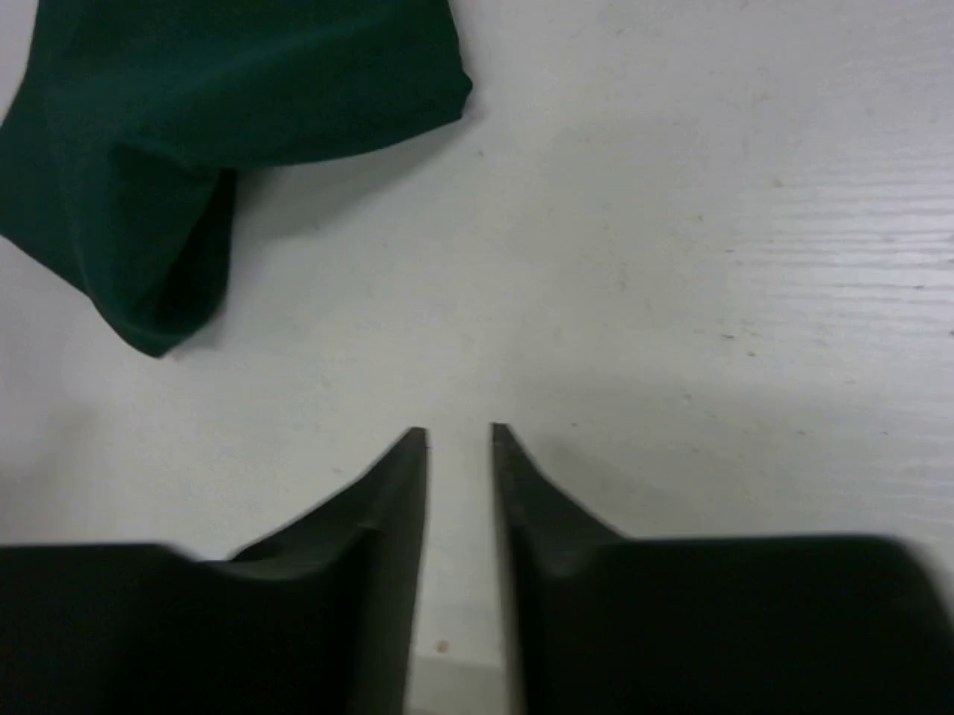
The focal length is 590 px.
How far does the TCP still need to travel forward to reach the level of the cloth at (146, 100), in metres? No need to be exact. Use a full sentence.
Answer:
Projected onto the approach axis, the distance from the fingertips to the cloth at (146, 100) comes to 0.13 m.
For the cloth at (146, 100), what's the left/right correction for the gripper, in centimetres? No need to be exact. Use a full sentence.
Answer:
Seen from the wrist camera, the cloth at (146, 100) is offset from the fingertips by 12 cm to the left.
